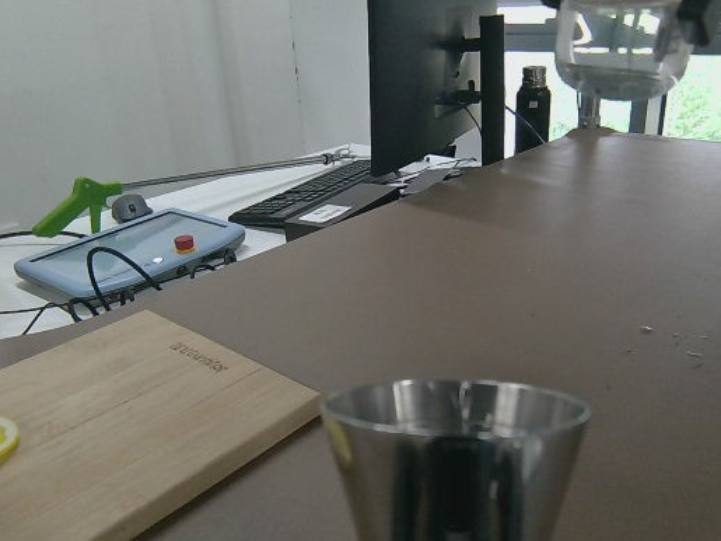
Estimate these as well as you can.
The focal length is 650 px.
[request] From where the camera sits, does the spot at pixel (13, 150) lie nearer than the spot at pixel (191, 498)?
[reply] no
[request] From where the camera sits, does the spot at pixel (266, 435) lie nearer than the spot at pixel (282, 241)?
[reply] yes
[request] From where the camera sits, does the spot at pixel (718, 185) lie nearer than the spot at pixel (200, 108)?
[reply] yes
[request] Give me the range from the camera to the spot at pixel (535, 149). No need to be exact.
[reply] about 1203mm
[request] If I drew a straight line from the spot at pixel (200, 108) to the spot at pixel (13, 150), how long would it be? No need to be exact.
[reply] about 696mm
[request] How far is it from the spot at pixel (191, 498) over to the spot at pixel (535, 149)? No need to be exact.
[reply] about 981mm
